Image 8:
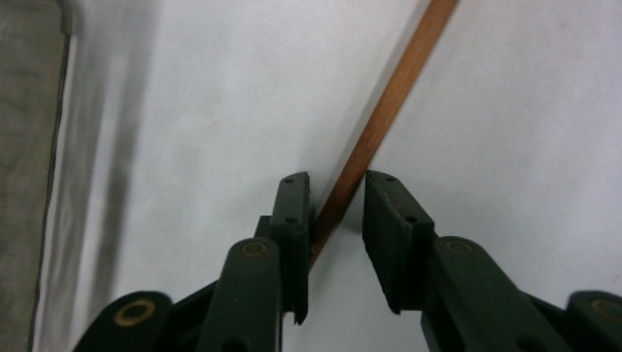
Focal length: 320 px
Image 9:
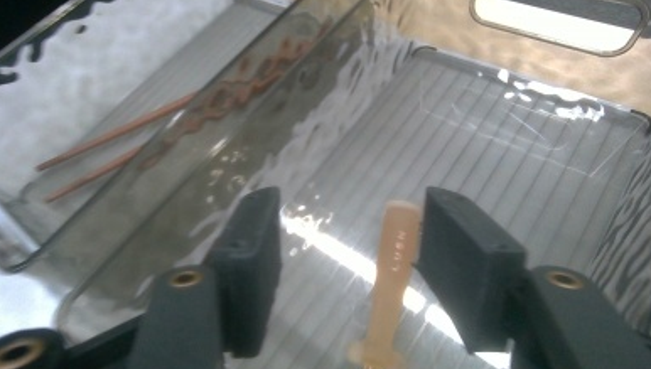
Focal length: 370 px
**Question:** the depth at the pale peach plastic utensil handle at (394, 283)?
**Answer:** About 17.6 cm

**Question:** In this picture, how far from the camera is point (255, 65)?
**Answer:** About 18.7 cm

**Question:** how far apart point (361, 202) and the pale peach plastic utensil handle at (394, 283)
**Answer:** About 5.4 cm

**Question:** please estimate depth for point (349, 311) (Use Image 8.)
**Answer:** About 11.5 cm

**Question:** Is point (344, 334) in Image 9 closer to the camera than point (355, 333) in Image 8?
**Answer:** No

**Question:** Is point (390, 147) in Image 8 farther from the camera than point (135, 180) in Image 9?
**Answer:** No

